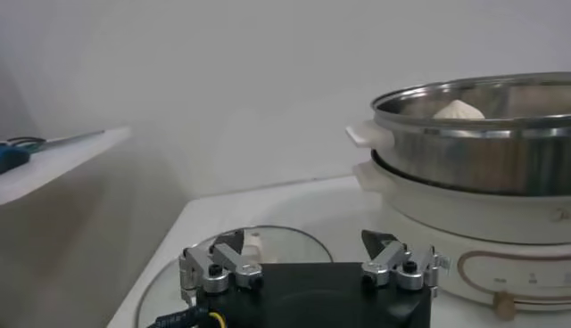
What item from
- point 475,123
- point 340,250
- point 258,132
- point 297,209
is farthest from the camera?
point 258,132

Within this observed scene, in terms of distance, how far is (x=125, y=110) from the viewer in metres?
0.668

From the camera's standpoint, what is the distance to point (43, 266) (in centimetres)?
79.9

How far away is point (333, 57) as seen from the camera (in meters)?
0.645

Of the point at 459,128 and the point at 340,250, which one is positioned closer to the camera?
the point at 459,128

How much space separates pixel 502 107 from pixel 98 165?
2.784 ft

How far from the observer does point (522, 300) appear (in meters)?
0.298

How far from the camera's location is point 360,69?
2.153 feet

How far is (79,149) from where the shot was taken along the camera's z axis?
1.541ft

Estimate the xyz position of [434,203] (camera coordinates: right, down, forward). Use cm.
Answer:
(15.9, 4.0, 31.6)

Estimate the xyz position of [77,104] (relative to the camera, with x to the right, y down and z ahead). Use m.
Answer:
(-0.480, -0.141, 0.659)

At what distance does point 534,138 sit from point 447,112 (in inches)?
7.96

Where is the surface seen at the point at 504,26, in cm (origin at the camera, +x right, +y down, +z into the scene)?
(47.5, -30.8, 63.6)

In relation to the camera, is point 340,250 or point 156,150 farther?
point 156,150

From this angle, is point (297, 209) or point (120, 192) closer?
point (297, 209)

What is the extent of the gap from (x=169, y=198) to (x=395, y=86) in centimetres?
61.6

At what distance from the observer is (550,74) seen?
0.421m

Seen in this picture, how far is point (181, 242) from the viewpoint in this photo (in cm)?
56.0

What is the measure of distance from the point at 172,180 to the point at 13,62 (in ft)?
1.341

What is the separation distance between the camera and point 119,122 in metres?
0.678

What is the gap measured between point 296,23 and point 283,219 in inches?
16.17

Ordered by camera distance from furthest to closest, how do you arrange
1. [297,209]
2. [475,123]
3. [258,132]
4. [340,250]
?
1. [258,132]
2. [297,209]
3. [340,250]
4. [475,123]

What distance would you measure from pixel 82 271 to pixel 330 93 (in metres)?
0.824
